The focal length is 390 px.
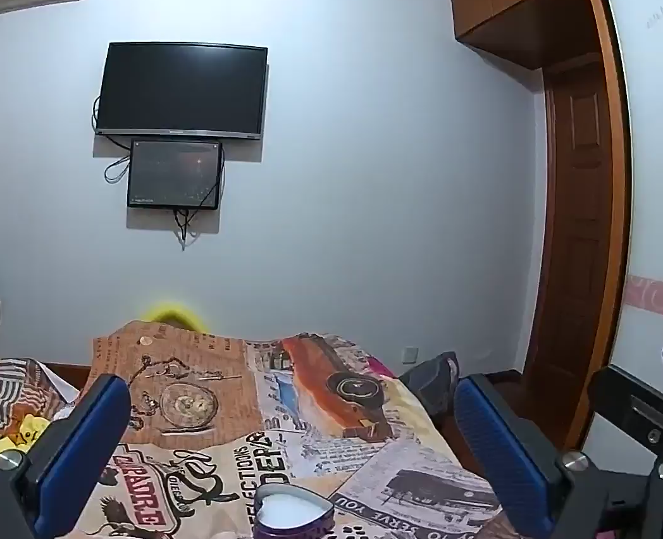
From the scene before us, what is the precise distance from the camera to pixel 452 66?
1.89 metres

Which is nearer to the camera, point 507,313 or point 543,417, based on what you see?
point 543,417

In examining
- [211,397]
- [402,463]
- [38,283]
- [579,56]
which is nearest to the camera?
[402,463]

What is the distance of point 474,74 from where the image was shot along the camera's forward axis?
1.94m

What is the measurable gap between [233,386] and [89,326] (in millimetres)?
1090

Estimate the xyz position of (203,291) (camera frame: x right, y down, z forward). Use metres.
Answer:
(-0.565, 0.097, 1.655)

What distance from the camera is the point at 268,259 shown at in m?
1.73

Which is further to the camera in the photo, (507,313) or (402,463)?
(507,313)

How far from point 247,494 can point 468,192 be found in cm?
192.2

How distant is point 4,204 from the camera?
1.28m

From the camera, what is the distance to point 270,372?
0.99m

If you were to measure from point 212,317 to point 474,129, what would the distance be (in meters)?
1.70

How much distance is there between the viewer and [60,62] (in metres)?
1.28

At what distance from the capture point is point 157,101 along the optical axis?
55.23 inches

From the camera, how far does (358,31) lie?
5.575 feet

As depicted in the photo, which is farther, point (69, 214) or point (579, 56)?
point (579, 56)

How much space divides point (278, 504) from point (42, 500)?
1.447ft

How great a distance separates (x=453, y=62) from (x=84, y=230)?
2.08 metres

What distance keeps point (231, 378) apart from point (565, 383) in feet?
6.30

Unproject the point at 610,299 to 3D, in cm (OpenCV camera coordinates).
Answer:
(95.1, 10.1, 106.4)

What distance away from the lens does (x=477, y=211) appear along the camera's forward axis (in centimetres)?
204.7

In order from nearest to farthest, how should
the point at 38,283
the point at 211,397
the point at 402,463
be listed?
1. the point at 402,463
2. the point at 211,397
3. the point at 38,283

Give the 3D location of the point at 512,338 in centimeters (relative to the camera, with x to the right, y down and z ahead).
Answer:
(116.6, 43.5, 228.0)
